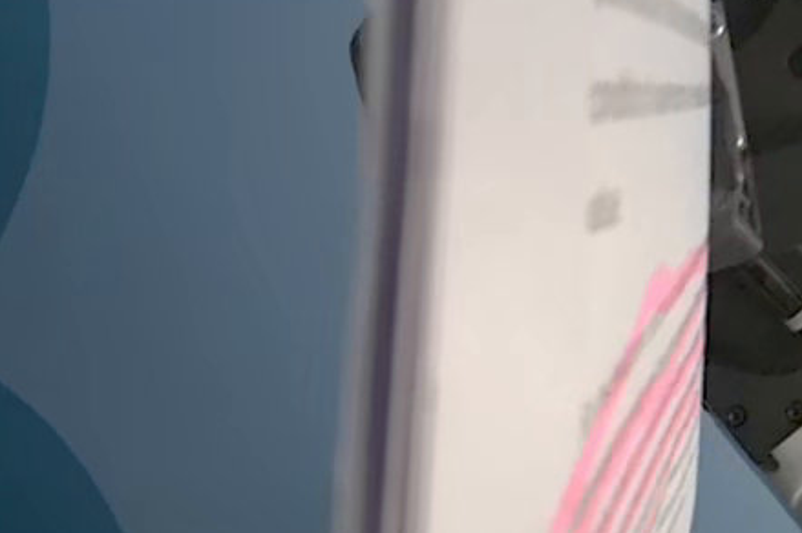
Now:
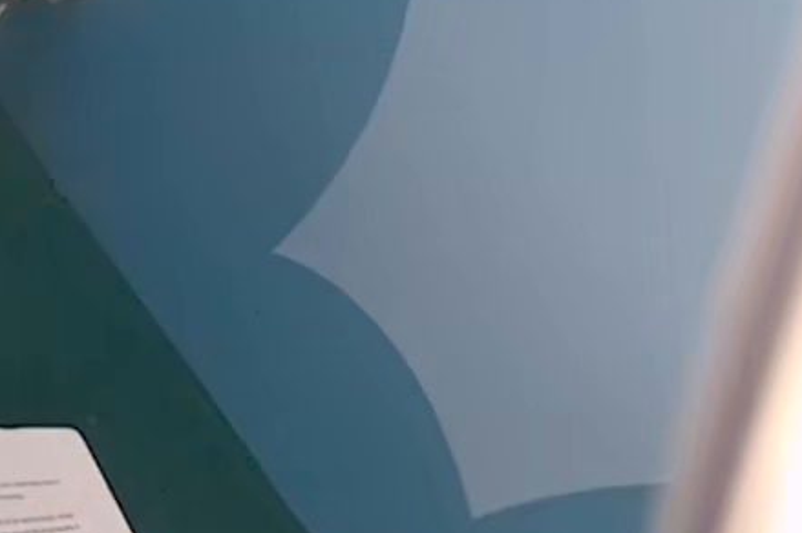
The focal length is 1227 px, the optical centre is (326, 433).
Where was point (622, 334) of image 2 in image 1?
[286, 413]
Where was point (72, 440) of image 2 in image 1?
out of view
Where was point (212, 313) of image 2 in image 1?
out of view
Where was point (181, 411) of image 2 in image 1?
out of view
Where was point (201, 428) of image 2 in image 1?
out of view
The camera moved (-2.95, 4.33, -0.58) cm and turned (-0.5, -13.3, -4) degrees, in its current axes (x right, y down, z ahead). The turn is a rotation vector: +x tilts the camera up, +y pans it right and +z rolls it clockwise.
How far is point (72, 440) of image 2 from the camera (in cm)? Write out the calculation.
Match in image 1: out of view, so can't triangulate
Depth ≈ 63.2 cm
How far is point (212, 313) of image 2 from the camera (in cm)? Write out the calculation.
Match in image 1: out of view, so can't triangulate
Depth ≈ 82.7 cm
